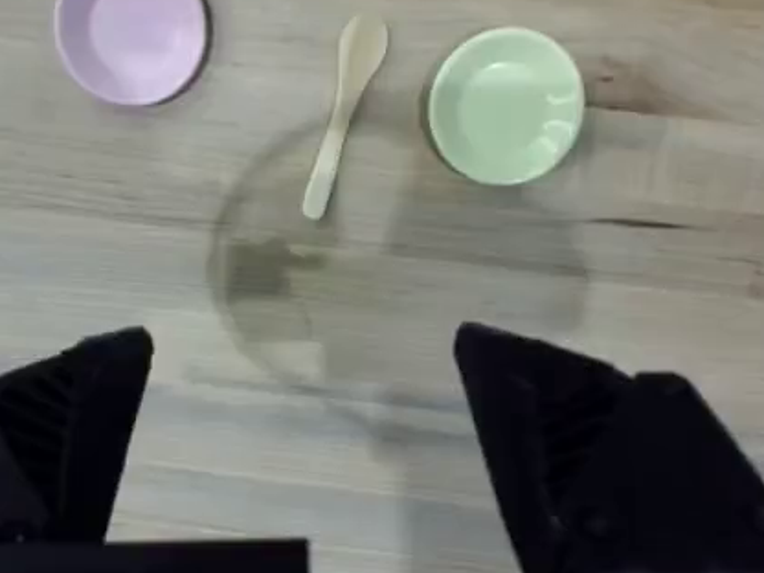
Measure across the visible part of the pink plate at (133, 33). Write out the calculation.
Real size ≈ 7.9 cm
Edges: (56, 39), (208, 39)
Size in the image = 208 - 56 = 152 px
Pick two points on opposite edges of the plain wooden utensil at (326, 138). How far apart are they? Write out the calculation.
Real size ≈ 10.5 cm
Edges: (301, 205), (373, 17)
Size in the image = sqrt((373 - 301)^2 + (205 - 17)^2) = 201 px
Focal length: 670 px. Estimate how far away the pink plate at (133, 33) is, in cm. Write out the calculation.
Distance = focal length * real size / size in the image = 670 * 7.9 / 152 = 34.8 cm
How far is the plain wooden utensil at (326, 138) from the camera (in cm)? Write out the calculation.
Distance = focal length * real size / size in the image = 670 * 10.5 / 201 = 35.0 cm
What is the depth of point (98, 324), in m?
0.388
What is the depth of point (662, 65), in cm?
35.0
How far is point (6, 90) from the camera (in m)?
0.364
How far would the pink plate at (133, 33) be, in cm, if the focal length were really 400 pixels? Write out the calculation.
Distance = focal length * real size / size in the image = 400 * 7.9 / 152 = 20.8 cm
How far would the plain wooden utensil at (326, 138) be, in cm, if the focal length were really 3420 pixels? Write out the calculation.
Distance = focal length * real size / size in the image = 3420 * 10.5 / 201 = 178.7 cm
